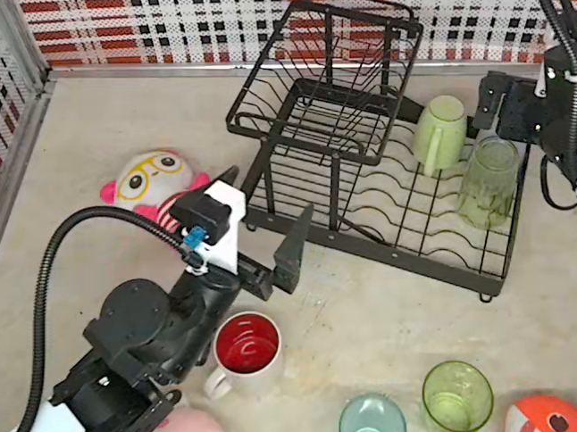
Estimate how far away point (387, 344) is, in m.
0.896
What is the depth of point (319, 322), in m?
0.920
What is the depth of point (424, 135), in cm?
101.5
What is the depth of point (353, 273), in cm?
96.7
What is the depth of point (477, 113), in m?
0.729
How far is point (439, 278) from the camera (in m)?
0.954
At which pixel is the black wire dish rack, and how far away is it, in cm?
(334, 164), 82.3 cm
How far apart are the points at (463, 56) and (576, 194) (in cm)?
73.7
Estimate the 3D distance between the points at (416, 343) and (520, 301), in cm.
16.6
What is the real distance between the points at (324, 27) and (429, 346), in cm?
49.1
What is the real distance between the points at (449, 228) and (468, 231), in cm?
3.0
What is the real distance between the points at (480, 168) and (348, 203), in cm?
21.7
